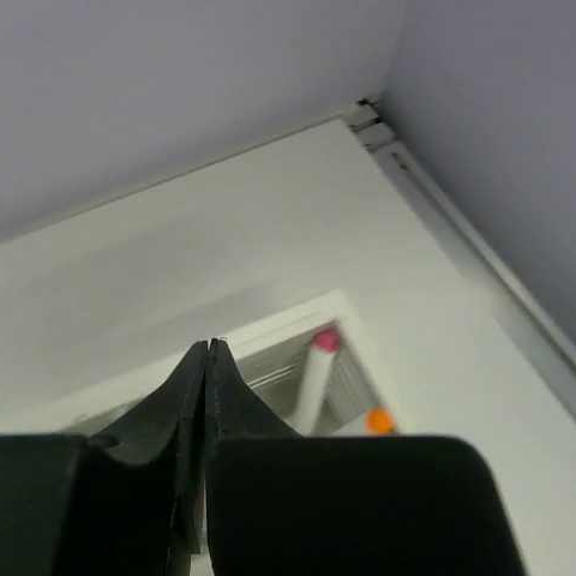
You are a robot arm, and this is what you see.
How far laterally do the gripper fingers have to travel to be aligned with the pink cap? (in centimeters)
=> right 5.4
gripper pushed 10 cm where it points... still short of the pink cap? Yes or no?
=> no
